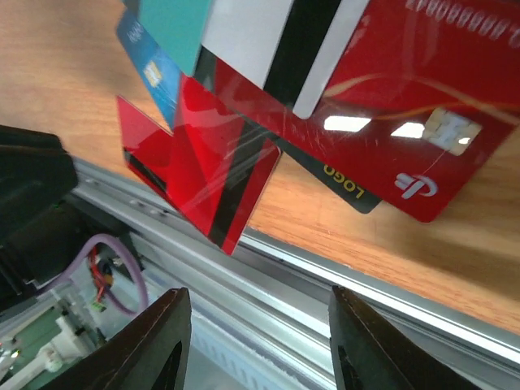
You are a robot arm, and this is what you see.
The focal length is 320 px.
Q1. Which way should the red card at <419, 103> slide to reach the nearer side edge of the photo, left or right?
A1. right

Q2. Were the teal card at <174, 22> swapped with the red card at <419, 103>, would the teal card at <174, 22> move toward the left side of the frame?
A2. no

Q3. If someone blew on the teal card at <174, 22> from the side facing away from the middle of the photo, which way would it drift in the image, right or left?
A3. right

